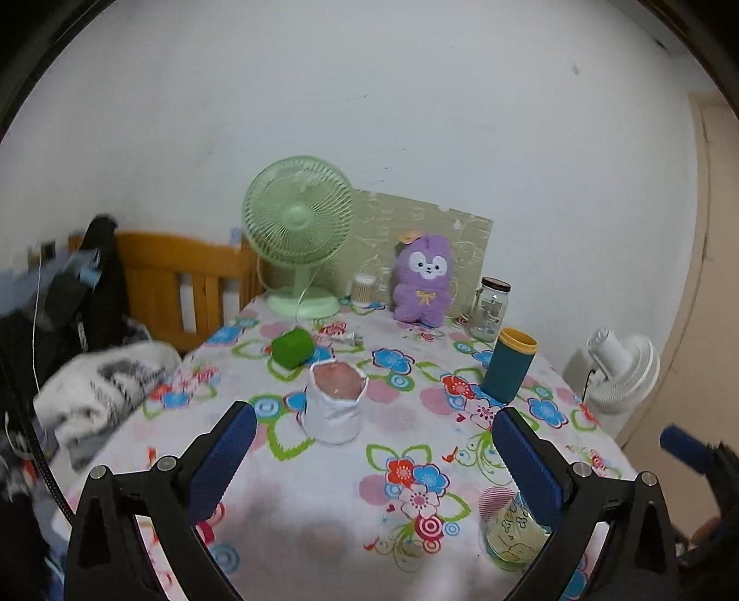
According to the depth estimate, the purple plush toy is sixty-three centimetres from the camera.
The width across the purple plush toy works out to twelve centimetres.
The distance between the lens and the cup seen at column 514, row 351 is thirty-eight centimetres.
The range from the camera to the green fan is forty-six centimetres.
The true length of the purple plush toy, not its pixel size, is twenty-two centimetres.
